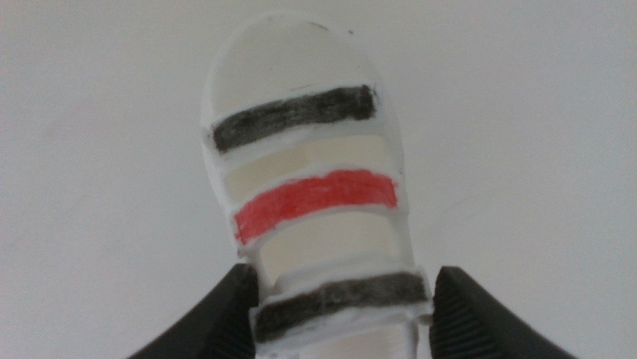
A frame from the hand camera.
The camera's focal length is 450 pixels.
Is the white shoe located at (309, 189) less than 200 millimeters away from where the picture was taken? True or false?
true

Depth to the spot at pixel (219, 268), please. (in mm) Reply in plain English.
The spot at pixel (219, 268) sits about 205 millimeters away.

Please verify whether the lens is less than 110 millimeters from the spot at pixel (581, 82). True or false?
false

